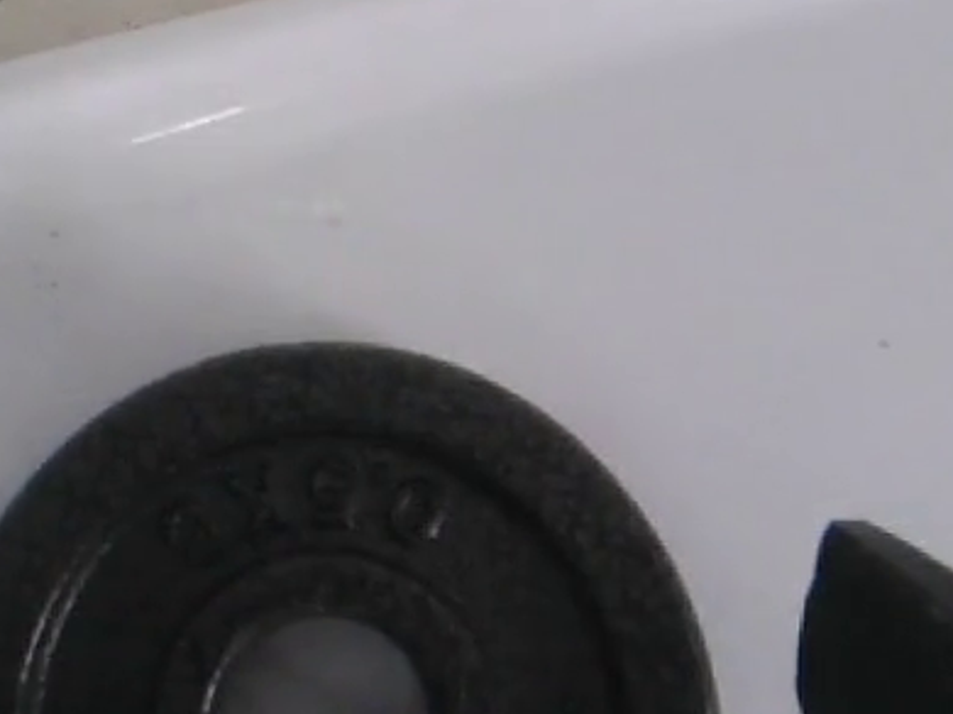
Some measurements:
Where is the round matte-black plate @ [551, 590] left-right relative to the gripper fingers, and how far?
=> right 2.4 cm
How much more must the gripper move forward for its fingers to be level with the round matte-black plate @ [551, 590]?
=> 2.0 cm
